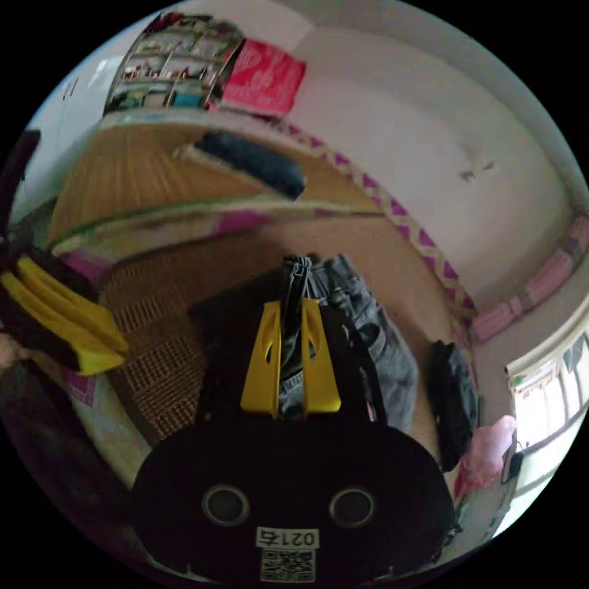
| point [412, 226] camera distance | 172.2 centimetres |
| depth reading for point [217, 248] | 36.1 centimetres |
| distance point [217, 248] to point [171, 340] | 21.9 centimetres |
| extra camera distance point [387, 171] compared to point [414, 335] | 98.8 centimetres |
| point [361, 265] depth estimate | 69.5 centimetres |
